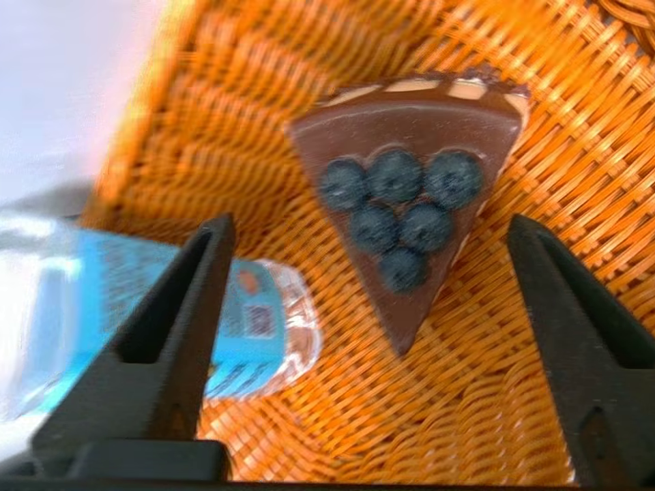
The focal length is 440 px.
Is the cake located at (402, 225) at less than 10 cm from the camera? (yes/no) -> No.
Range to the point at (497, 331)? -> 18.4 cm.
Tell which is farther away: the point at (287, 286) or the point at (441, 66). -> The point at (287, 286).
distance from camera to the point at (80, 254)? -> 15.3 cm.
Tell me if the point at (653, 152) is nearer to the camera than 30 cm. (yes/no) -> Yes.
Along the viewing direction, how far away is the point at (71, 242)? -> 15.5 cm.
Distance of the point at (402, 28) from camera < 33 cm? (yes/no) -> Yes.
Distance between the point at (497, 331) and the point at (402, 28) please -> 12.9 cm.
